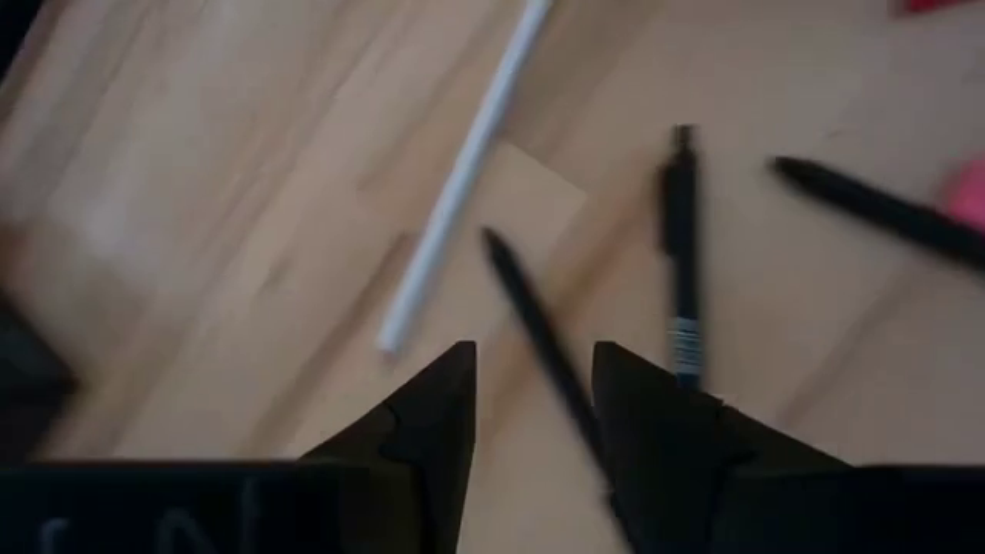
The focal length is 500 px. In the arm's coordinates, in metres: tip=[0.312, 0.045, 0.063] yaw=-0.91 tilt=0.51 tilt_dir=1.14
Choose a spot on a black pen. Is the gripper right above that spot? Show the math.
Black pen: at (531, 322)
Where the gripper would land: (574, 354)
Offset right in the picture ≈ -0.015 m
Offset up in the picture ≈ 0.012 m
Picture right, in the arm's axes = (cos(yaw), sin(yaw)) = (cos(-0.91), sin(-0.91)) = (0.614, -0.790)
Picture up, in the arm's axes = (-sin(yaw), cos(yaw)) = (0.790, 0.614)
Move = offset right * picture right + offset up * picture up = -0.015 * (0.614, -0.790) + 0.012 * (0.790, 0.614) = (0.000, 0.019) m
Target = tip + move = (0.312, 0.045) + (0.000, 0.019) = (0.312, 0.064) m
Length of the move = sqrt(0.000^2 + 0.019^2) = 0.019 m
Lined up (within 0.02 m)? 0.019 < 0.02, so yes
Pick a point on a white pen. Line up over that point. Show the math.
White pen: at (462, 176)
Where the gripper would land: (574, 354)
Offset right in the picture ≈ -0.040 m
Offset up in the picture ≈ 0.066 m
Picture right, in the arm's axes = (cos(yaw), sin(yaw)) = (cos(-0.91), sin(-0.91)) = (0.614, -0.790)
Picture up, in the arm's axes = (-sin(yaw), cos(yaw)) = (0.790, 0.614)
Move = offset right * picture right + offset up * picture up = -0.040 * (0.614, -0.790) + 0.066 * (0.790, 0.614) = (0.028, 0.072) m
Target = tip + move = (0.312, 0.045) + (0.028, 0.072) = (0.340, 0.117) m
Length of the move = sqrt(0.028^2 + 0.072^2) = 0.077 m
Lined up before the move (within 0.02 m)? 0.077 >= 0.02, so no
